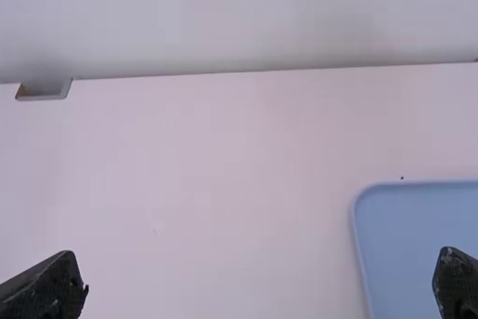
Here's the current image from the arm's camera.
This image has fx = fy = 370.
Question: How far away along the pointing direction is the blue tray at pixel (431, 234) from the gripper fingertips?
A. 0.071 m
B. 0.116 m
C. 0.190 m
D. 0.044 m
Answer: C.

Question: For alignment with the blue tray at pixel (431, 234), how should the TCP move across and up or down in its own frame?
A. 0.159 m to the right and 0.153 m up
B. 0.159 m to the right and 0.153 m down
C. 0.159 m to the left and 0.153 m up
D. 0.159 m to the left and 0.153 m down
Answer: B.

